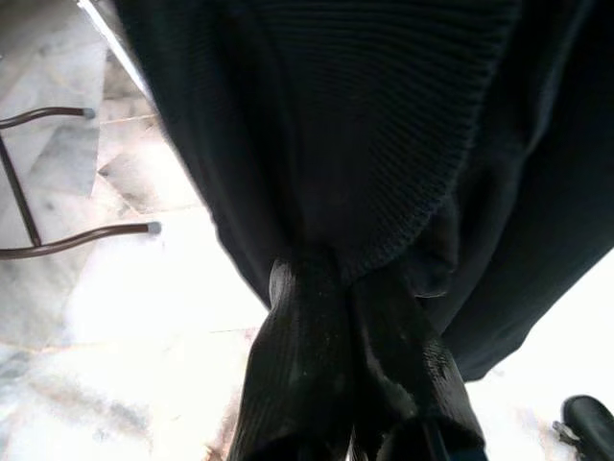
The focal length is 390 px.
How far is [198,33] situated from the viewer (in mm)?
79

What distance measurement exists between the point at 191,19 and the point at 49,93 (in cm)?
126.9

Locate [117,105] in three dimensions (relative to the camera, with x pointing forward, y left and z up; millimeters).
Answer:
(1015, 513, 340)

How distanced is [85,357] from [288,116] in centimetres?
86.7

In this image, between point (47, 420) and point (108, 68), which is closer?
point (47, 420)

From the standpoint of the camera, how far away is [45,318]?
2.687ft

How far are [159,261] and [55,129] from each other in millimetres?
525

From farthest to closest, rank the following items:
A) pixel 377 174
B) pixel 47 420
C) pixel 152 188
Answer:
1. pixel 152 188
2. pixel 47 420
3. pixel 377 174

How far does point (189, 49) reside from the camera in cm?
8.2

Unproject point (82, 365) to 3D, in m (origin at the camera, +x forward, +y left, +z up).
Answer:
(0.766, 0.457, -0.265)

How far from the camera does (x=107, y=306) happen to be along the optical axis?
80.8 cm

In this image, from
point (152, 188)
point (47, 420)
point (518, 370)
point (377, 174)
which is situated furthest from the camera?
point (152, 188)

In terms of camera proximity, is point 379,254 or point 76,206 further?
point 76,206

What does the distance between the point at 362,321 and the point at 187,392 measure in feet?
2.48

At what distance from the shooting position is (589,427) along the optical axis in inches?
21.98

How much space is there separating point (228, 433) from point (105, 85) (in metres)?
0.94

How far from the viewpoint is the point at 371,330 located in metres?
0.06

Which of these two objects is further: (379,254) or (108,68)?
(108,68)

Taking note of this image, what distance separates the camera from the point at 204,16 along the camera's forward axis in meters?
0.08

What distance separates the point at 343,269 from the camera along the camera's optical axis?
0.07m

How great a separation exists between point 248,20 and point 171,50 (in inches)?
0.81

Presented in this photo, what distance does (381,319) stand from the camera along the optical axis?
62 mm

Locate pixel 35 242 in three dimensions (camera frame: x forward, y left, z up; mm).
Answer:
(754, 542, -19)
